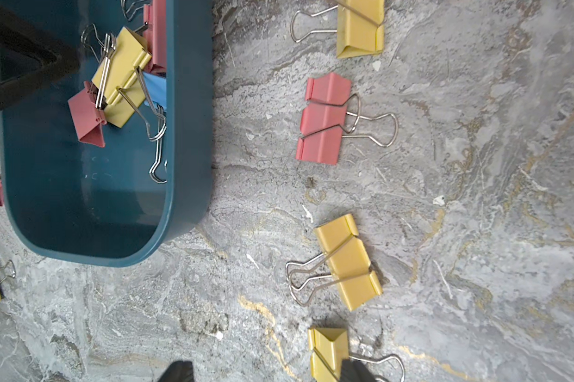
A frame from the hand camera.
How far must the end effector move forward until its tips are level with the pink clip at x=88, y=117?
20.1 cm
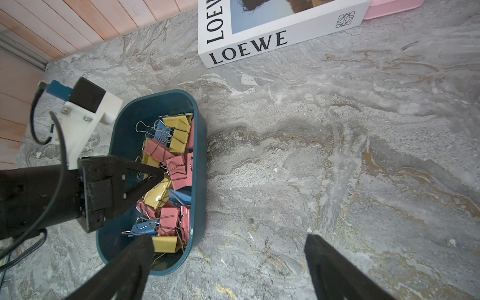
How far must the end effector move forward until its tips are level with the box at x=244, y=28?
28.7 cm
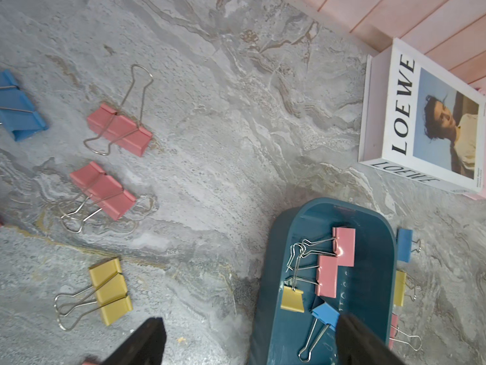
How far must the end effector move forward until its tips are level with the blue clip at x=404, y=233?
23.6 cm
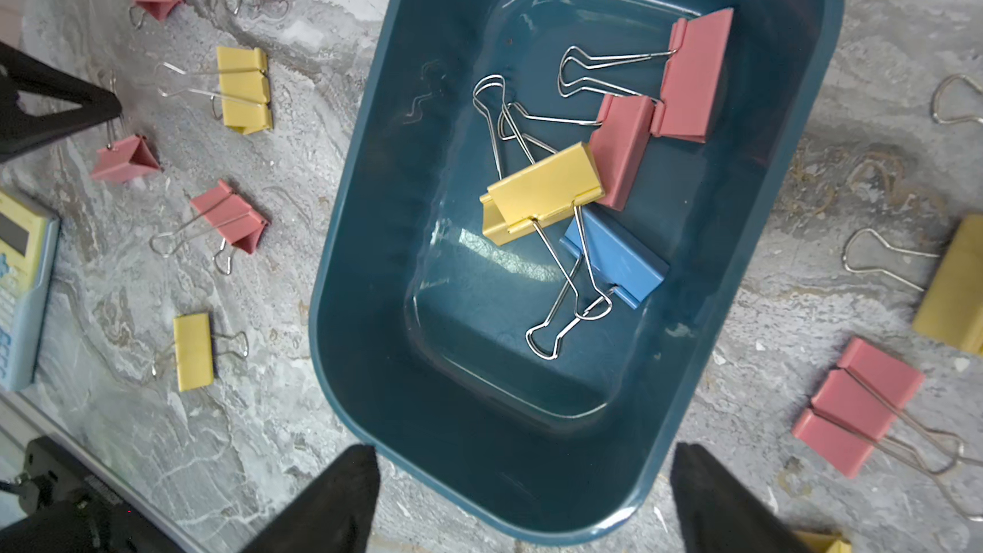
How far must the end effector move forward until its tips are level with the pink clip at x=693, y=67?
13.0 cm
